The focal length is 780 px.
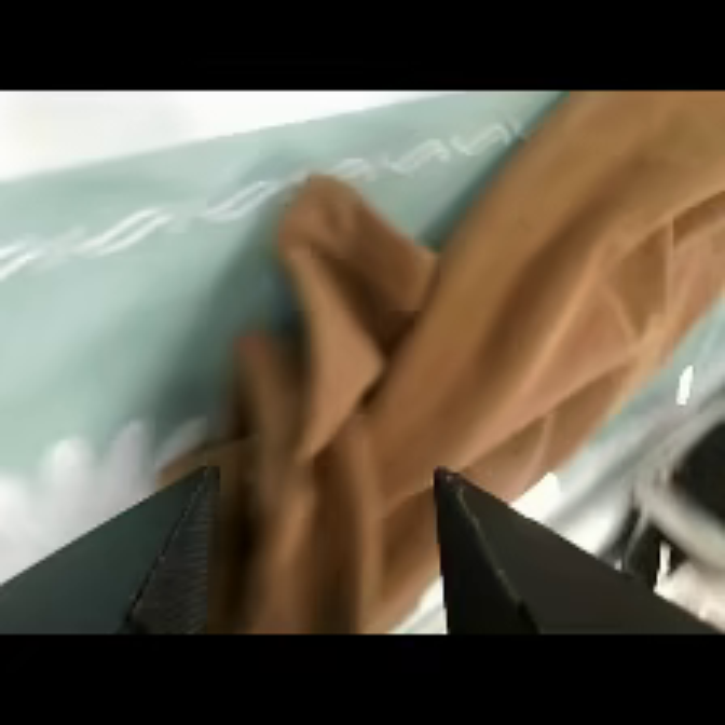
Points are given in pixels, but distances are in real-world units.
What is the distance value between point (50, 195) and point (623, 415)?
17.09 inches

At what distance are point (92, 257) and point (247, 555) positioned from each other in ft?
0.43

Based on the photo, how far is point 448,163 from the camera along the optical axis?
281 millimetres

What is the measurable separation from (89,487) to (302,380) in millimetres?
77

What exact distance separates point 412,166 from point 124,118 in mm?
111

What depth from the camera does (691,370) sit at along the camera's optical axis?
581 mm

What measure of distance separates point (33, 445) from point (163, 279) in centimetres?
5.7

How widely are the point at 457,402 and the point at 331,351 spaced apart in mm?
78

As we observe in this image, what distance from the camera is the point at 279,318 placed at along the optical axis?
0.843 feet

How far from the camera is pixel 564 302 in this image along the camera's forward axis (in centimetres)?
32.7

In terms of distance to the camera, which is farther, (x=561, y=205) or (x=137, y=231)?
(x=561, y=205)

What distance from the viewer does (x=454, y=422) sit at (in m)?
0.31

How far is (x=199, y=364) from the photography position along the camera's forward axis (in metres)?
0.24

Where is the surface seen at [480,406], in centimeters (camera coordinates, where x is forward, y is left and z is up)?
(31.8, -5.8, -1.3)

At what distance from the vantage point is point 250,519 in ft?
0.91

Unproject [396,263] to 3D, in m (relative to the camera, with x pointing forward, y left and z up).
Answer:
(0.274, -0.021, 0.039)

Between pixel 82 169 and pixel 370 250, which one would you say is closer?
pixel 82 169

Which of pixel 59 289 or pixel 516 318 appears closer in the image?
pixel 59 289

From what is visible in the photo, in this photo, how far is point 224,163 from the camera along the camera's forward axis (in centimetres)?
21.5

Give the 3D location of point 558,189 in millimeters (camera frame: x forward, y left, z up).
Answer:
(323, -92, 77)

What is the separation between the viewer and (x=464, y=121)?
27.7 centimetres
